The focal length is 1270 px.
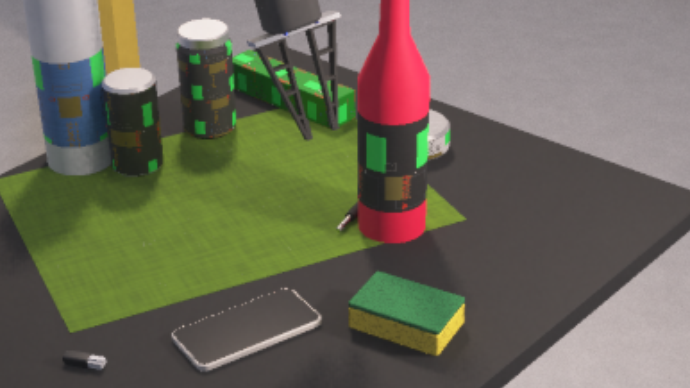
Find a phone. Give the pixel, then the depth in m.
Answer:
(245,329), 1.287 m

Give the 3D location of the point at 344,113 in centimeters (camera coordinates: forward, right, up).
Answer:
(166.1, -0.2, 10.4)

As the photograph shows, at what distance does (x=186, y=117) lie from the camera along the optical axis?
1.629 meters

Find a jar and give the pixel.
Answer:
(206, 79)

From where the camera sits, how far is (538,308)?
4.370ft

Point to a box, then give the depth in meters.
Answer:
(310,90), 1.662 meters

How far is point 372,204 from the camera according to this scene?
1.415 m

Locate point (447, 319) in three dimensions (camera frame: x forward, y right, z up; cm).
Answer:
(126.4, 10.0, -12.2)

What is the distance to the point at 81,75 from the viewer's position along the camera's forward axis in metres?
1.500

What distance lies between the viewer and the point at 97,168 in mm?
1572

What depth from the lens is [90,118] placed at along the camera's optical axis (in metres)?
1.534

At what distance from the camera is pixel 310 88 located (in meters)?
1.666

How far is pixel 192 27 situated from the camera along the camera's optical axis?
62.76 inches

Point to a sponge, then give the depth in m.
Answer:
(406, 313), 1.271 m

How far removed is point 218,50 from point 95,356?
48.4 cm
